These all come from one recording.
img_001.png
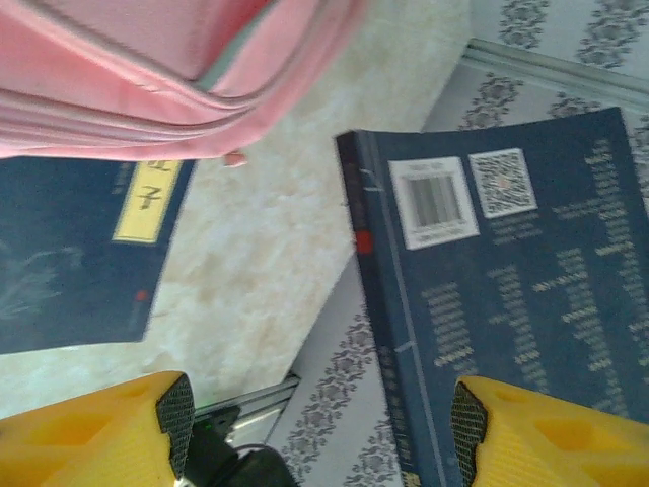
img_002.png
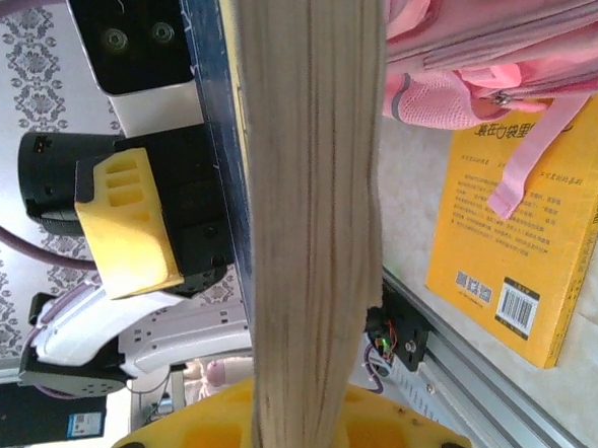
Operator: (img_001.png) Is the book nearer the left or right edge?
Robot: left
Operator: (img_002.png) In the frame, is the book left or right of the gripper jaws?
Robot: right
